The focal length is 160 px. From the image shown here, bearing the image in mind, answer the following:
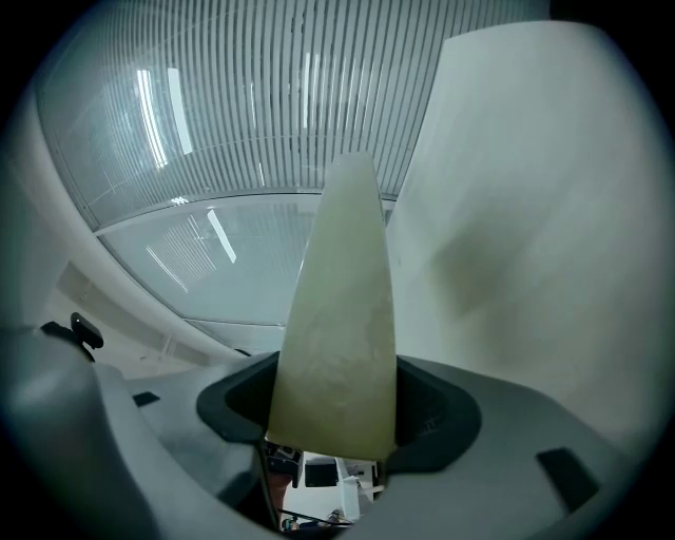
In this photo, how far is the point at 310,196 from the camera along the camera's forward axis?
46.2cm

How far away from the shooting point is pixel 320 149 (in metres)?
0.36

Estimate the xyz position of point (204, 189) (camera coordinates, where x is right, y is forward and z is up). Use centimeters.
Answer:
(-44.4, 39.6, 27.2)

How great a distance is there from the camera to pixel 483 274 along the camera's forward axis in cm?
18.0

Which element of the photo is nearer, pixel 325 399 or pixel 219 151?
pixel 325 399

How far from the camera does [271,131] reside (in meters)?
0.30

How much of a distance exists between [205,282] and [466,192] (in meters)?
1.17

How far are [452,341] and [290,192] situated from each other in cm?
54.8

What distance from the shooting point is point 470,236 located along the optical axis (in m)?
0.20

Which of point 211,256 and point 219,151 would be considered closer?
point 219,151

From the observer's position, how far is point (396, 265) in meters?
0.48

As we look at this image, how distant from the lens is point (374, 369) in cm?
7.8

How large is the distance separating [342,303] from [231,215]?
59.3 cm

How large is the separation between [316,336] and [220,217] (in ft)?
2.05

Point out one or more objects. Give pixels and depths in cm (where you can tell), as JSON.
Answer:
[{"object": "table", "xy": [527, 210]}, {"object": "sheet", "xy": [343, 315], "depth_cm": 9.5}]

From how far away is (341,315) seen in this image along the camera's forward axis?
0.10 meters

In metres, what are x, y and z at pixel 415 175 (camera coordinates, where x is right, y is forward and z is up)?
(0.199, 0.359, 0.254)
